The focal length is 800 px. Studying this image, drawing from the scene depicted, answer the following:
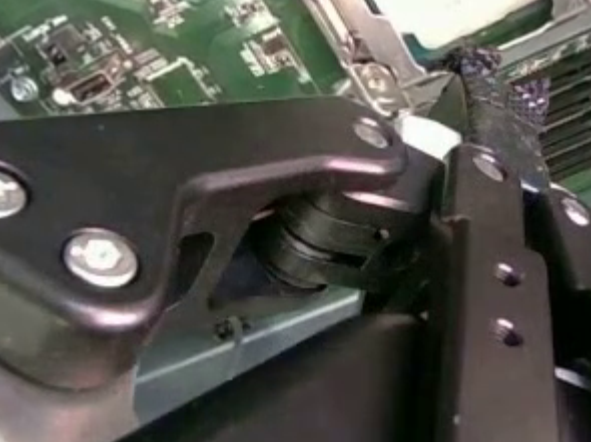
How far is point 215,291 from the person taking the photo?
0.104m

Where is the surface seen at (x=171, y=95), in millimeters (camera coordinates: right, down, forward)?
(-37, -39, 251)

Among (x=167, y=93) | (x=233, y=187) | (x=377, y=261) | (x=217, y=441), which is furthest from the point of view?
(x=167, y=93)

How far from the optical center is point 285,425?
0.071 metres

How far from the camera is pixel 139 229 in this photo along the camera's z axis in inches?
3.14

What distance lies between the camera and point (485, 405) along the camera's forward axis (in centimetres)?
7.0

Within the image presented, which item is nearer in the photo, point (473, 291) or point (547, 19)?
point (473, 291)

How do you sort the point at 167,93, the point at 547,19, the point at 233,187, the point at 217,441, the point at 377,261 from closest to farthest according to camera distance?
the point at 217,441 < the point at 233,187 < the point at 377,261 < the point at 547,19 < the point at 167,93

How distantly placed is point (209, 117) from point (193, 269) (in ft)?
0.061

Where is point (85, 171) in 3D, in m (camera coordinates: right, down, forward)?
(-0.021, -0.005, 0.084)

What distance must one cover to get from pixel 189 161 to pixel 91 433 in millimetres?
31

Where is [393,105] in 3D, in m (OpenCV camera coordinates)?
(0.030, -0.035, 0.237)

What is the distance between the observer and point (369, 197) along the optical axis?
10.9cm

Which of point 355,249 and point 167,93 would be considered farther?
point 167,93

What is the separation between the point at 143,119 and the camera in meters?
0.095

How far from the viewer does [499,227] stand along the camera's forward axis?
0.100 meters

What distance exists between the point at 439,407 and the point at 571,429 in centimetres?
2.0

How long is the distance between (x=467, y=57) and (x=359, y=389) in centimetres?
10.4

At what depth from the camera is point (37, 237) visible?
0.244 feet

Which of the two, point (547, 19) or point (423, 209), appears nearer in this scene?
point (423, 209)

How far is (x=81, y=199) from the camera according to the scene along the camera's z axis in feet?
0.263

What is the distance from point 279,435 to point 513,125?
0.294ft
